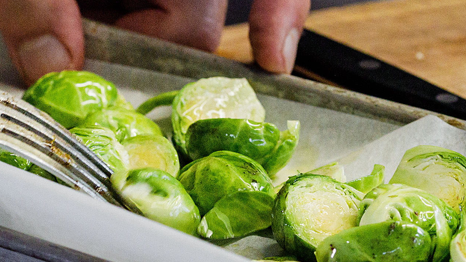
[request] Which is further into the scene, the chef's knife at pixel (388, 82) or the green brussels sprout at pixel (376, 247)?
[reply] The chef's knife
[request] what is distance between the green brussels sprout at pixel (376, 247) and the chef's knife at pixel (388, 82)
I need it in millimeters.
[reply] Around 153 mm
